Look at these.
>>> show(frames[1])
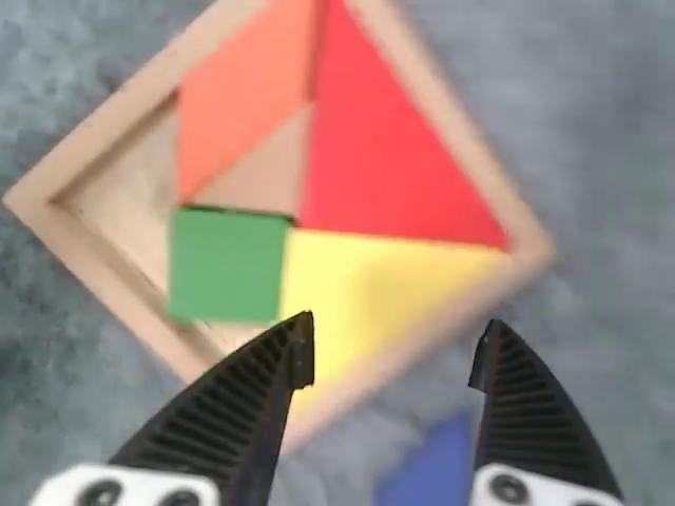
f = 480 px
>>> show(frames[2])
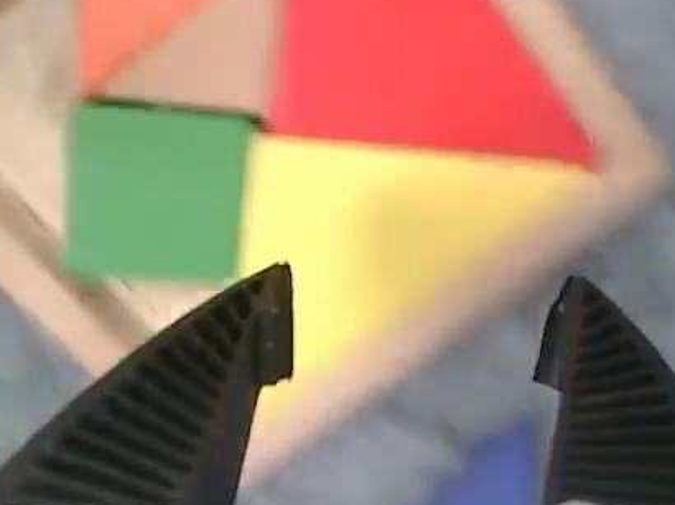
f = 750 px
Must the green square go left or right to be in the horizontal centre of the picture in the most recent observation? right
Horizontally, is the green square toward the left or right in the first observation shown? left
